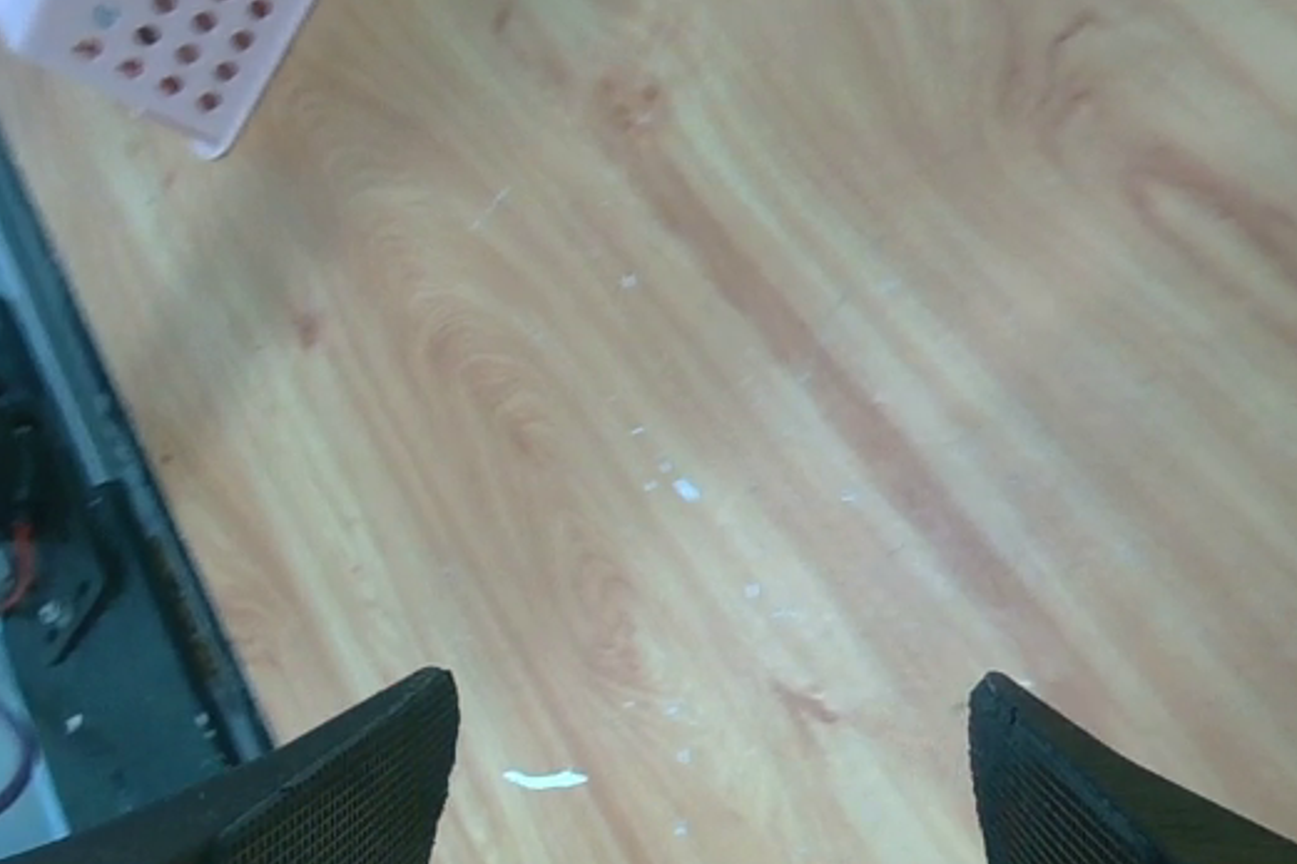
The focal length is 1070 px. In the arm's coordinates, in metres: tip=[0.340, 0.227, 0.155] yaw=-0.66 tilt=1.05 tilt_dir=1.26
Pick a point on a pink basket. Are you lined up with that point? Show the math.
Pink basket: pixel (170, 33)
Where the gripper would land if lowered straight down: (1011, 677)
Error right in the picture ≈ -0.312 m
Error up in the picture ≈ 0.242 m
Picture right, in the arm's axes = (cos(yaw), sin(yaw)) = (cos(-0.66), sin(-0.66)) = (0.790, -0.613)
Picture up, in the arm's axes = (-sin(yaw), cos(yaw)) = (0.613, 0.790)
Move = error right × picture right + error up × picture up = -0.312 × (0.790, -0.613) + 0.242 × (0.613, 0.790) = (-0.098, 0.382) m
New position = tip + move = (0.340, 0.227) + (-0.098, 0.382) = (0.242, 0.609) m
Length of the move = √((-0.098)² + 0.382²) = 0.394 m
Lined up (within 0.02 m)? 0.394 ≥ 0.02, so no
